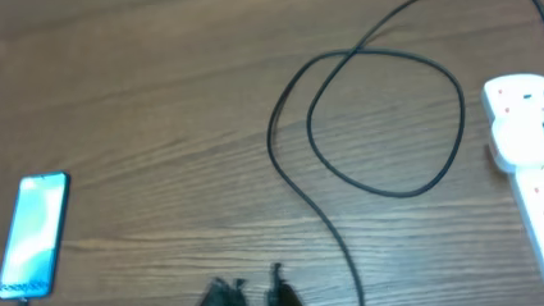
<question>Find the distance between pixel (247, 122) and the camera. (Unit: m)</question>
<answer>That's 0.522 meters.</answer>
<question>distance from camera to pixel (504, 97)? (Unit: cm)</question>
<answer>Pixel (504, 97) sits about 43.1 centimeters away.</answer>
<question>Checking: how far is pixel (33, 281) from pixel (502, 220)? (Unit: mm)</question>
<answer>approx 528 millimeters</answer>
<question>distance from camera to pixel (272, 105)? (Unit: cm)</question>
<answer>52.3 centimeters from the camera.</answer>
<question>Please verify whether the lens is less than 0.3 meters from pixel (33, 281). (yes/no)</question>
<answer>no</answer>
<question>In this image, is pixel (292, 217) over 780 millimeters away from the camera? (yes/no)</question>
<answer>no</answer>
